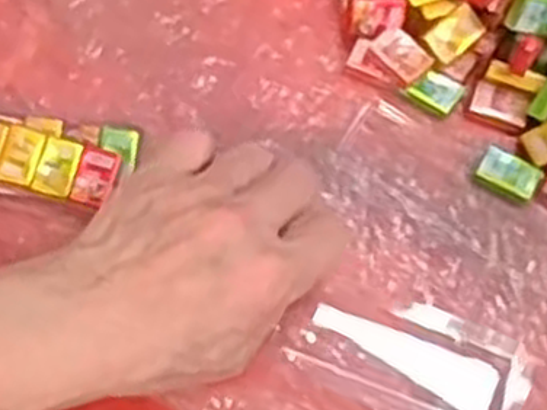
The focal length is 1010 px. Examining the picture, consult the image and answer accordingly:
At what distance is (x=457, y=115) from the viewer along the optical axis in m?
0.47

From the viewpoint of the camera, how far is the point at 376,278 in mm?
444

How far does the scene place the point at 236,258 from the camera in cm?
36.1

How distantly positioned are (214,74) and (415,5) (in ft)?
0.31

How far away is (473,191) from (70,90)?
185mm

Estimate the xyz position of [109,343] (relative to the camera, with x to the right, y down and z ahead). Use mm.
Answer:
(-57, 48, 348)

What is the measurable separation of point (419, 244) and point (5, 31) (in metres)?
0.21

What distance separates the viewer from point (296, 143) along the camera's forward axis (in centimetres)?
45.8

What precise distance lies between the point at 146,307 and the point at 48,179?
99 millimetres

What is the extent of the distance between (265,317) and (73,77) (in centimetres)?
16.1

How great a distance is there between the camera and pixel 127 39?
0.47 metres

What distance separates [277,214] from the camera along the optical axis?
0.39m

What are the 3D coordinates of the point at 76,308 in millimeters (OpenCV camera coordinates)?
(-69, 36, 347)

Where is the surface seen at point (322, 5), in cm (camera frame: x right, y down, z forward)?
(2.2, -9.3, 48.4)

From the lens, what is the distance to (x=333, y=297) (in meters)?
0.44

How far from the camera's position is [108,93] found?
45.7 cm

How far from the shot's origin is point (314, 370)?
1.391 feet

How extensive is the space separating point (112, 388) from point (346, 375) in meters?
0.12
